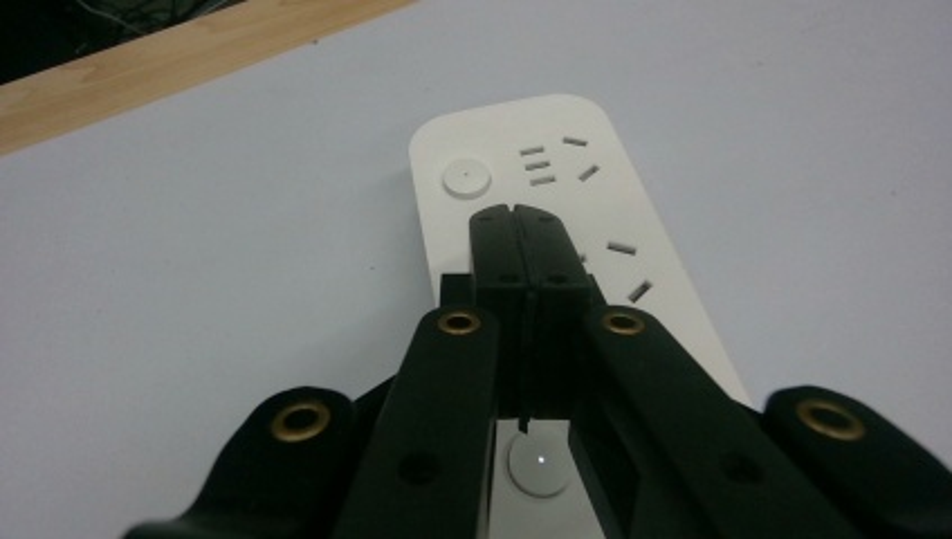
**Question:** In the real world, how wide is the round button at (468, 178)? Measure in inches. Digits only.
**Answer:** 0.6

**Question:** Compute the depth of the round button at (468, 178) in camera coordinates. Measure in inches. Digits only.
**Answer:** 5.8

